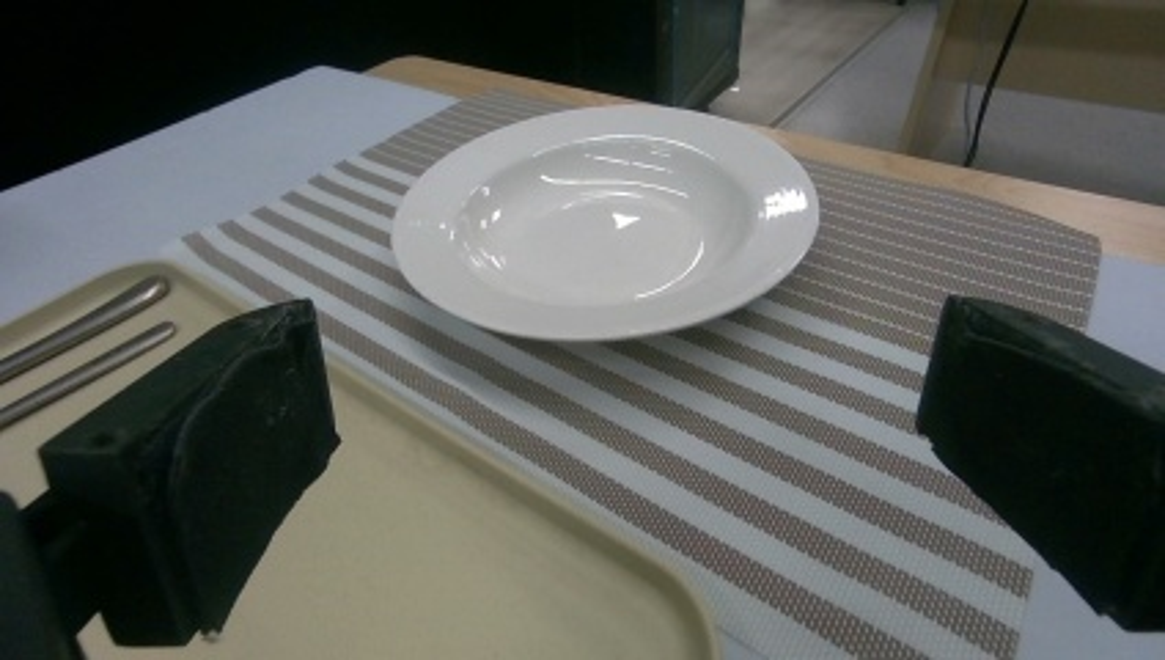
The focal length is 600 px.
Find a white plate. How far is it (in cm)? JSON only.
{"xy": [608, 221], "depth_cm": 34.1}
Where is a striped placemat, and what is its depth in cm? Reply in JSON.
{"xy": [721, 433], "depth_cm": 23.8}
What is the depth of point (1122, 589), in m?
0.061
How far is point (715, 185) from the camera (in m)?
0.332
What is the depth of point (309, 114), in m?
0.508
